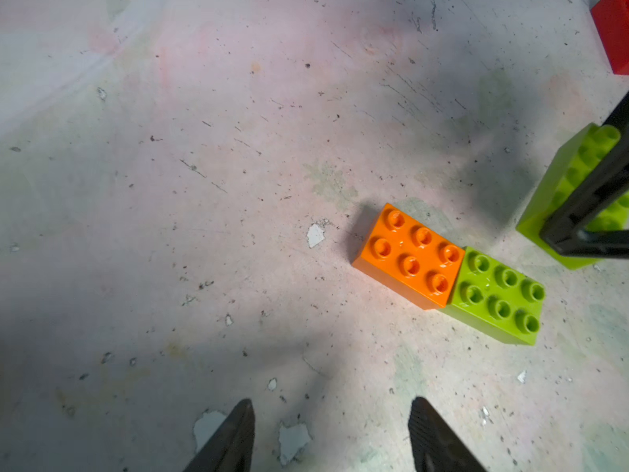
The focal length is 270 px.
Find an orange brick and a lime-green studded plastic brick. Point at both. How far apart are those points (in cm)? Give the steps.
Orange brick: pixel (408, 257), depth ~ 12.7 cm
Lime-green studded plastic brick: pixel (495, 300), depth ~ 12.7 cm
Gap in the image plane ~ 4.6 cm
Depth gap = 12.7 - 12.7 = 0.0 cm
Straight-line distance = sqrt(gap in the image plane**2 + depth gap**2) = sqrt(4.6**2 + 0.0**2) = 4.6 cm
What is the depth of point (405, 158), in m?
0.16
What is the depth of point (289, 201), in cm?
14.7
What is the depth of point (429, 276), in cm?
12.9
